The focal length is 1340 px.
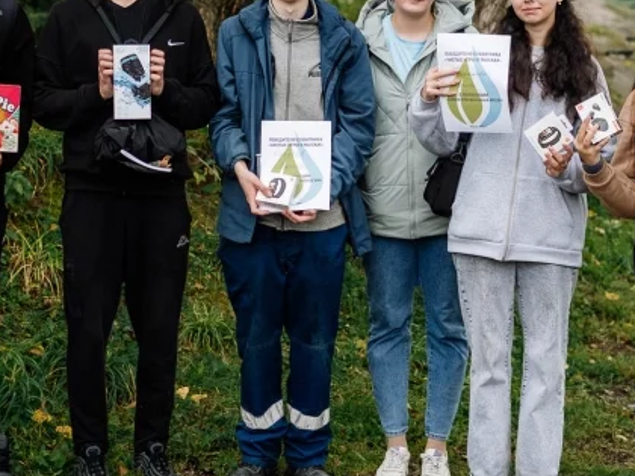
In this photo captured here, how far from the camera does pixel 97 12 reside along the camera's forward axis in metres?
4.58

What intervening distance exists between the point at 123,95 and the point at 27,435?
5.80 feet

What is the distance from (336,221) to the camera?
4.79 m

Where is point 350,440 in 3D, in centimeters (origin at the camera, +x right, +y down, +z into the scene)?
(14, 88, 584)

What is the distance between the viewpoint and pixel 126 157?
14.7 feet

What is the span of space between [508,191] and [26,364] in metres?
2.53

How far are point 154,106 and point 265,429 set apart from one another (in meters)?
1.30

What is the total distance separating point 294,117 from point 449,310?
93 centimetres

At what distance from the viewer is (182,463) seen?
17.7 ft

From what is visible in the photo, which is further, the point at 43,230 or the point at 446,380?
the point at 43,230

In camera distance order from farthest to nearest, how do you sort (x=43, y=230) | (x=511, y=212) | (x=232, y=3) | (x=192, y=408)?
(x=232, y=3)
(x=43, y=230)
(x=192, y=408)
(x=511, y=212)

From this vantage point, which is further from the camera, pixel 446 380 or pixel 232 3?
pixel 232 3

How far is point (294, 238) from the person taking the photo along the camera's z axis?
479cm

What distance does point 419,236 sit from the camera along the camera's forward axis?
486 centimetres

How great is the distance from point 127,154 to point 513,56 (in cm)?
136

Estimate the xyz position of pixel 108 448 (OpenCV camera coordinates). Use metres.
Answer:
(-0.78, 0.78, 5.02)

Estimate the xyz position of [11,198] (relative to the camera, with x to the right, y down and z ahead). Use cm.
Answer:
(-164, -21, 718)

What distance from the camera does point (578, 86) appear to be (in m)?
4.53

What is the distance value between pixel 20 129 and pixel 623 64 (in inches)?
668

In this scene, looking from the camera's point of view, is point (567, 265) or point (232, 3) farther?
point (232, 3)

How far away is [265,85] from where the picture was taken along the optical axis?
4.73 m

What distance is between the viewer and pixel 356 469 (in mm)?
5432

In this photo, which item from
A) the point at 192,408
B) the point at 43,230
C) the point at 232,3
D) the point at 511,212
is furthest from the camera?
the point at 232,3
